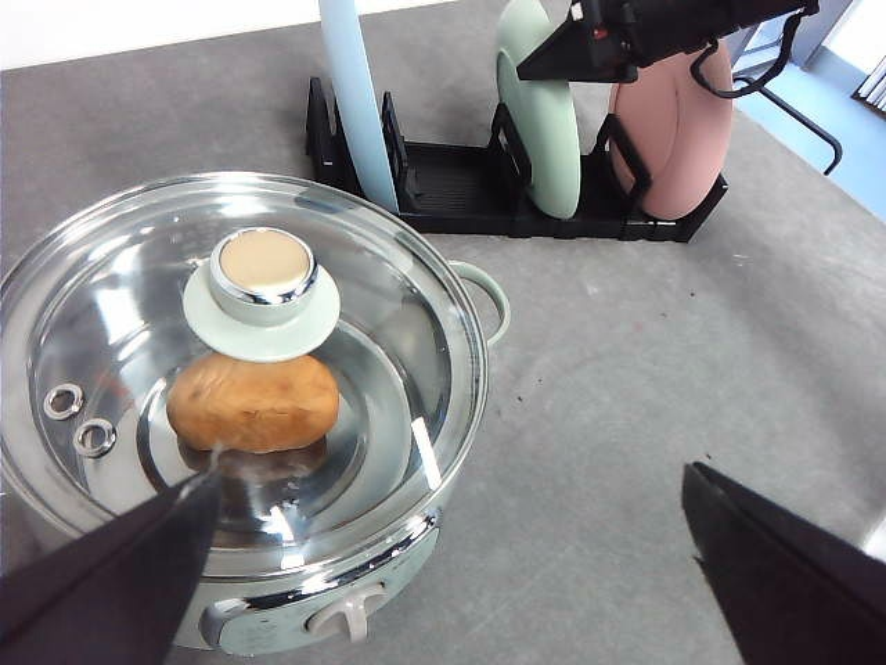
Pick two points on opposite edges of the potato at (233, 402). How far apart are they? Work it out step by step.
Actual size ≈ 9.3 cm
Edge pixels: (168, 401), (338, 406)
Apparent size = √((338 - 168)² + (406 - 401)²) = 170 px
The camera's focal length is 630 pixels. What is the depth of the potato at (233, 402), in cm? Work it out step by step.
Distance from the camera = focal length · actual size / apparent size = 630 · 9.3 / 170 = 34.5 cm
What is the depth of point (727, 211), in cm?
75.5
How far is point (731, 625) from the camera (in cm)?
9.6
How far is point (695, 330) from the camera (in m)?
0.616
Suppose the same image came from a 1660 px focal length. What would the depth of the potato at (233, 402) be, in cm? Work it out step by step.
Distance from the camera = focal length · actual size / apparent size = 1660 · 9.3 / 170 = 90.8 cm
